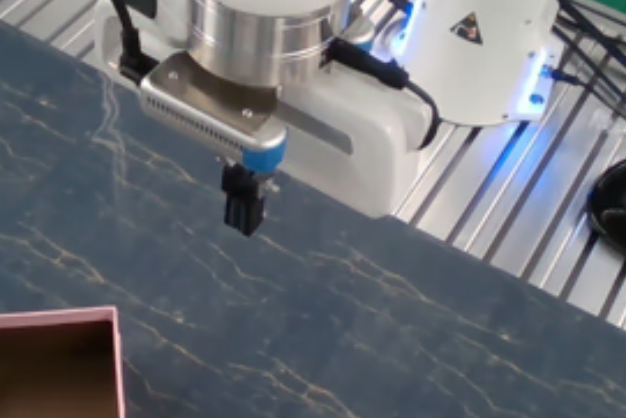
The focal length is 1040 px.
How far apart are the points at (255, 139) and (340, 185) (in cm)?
5.6
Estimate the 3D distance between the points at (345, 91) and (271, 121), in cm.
5.1
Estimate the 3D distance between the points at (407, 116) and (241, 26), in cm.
9.8
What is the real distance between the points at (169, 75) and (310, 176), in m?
0.099
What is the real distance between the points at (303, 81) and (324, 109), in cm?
1.8
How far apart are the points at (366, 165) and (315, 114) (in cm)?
3.8
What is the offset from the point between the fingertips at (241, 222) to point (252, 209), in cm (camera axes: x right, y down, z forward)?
0.9, -0.8, -2.6
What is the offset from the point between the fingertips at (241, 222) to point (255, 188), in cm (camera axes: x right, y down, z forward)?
1.2, -1.9, -4.9
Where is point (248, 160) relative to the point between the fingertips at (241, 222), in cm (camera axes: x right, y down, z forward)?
0.7, -3.7, -4.3
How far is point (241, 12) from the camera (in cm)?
48.9
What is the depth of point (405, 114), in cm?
53.3
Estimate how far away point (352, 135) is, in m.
0.542
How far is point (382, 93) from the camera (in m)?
0.533
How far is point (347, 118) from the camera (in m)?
0.537
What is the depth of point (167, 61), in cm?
58.7
